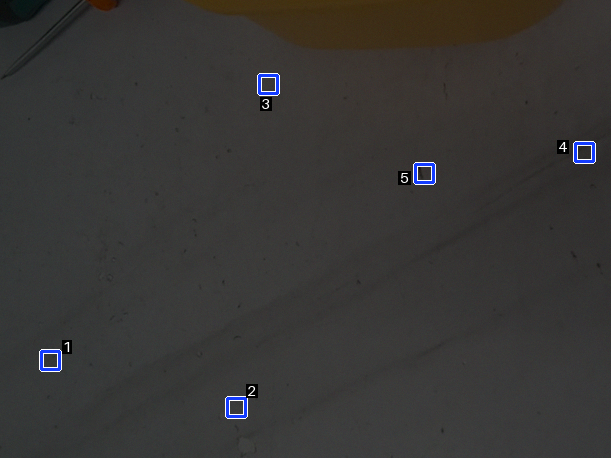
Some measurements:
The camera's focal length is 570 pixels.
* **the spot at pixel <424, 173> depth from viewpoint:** 8.6 inches
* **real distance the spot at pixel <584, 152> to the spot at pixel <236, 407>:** 6.8 inches
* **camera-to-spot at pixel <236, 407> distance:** 9.9 inches
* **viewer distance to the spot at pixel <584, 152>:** 7.4 inches
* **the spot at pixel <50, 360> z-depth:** 12.1 inches
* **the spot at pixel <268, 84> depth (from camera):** 10.2 inches
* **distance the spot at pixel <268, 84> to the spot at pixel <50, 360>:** 6.5 inches
